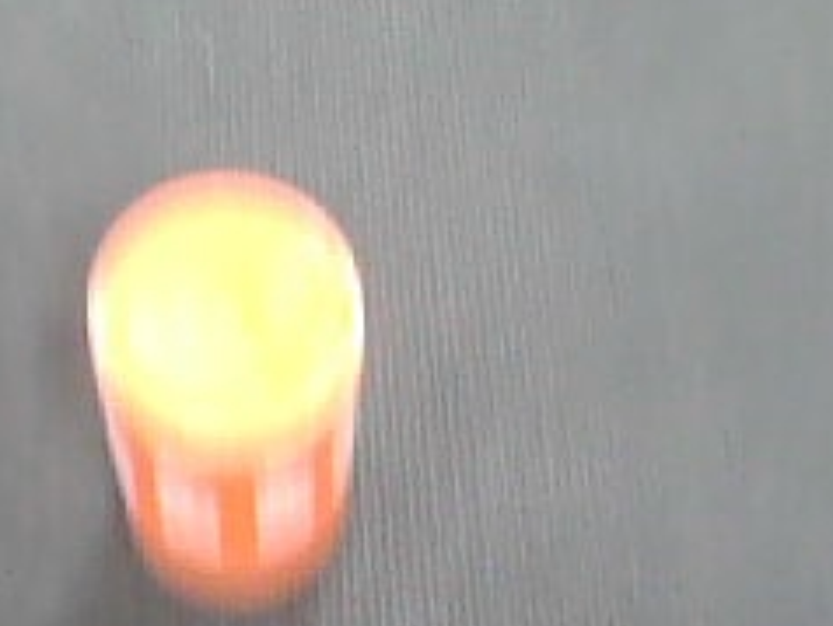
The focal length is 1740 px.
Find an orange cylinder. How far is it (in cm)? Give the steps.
Location: (222, 382)
Edges: (99, 388), (358, 388)
Size in the image = 358 − 99 = 259 px
True size ≈ 4.1 cm
Distance from the camera = focal length × true size ÷ size in the image = 1740 × 4.1 ÷ 259 = 27.5 cm
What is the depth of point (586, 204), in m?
0.38
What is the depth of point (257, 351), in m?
0.28
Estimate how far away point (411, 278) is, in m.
0.37
